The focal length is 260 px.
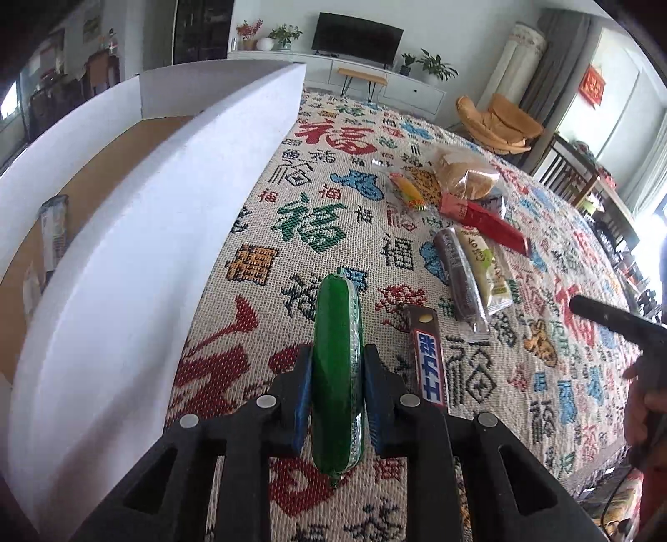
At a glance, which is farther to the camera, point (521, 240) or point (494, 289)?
point (521, 240)

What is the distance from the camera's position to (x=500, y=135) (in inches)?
58.46

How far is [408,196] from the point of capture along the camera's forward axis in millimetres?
246

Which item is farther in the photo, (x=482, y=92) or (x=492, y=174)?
(x=482, y=92)

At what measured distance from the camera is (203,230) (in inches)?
5.43

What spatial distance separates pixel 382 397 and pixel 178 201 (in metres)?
0.119

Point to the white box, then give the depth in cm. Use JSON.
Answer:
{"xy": [138, 233], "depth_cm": 7.3}

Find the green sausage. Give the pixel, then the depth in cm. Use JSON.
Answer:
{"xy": [337, 358], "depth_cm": 10.3}

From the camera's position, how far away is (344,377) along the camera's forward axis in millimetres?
99

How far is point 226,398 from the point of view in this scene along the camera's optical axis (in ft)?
0.417

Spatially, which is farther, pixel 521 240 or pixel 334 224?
pixel 521 240

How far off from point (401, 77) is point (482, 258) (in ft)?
8.906

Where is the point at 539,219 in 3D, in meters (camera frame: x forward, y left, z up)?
(0.366, -0.387, 0.130)

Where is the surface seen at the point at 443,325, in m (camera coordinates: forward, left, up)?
(0.187, -0.083, -0.030)

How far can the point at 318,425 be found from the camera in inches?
3.60

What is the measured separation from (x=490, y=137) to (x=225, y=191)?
1.984m

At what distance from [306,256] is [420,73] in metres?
2.879

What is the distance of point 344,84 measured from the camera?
78.10 inches

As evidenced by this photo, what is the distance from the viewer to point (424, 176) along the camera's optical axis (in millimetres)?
317
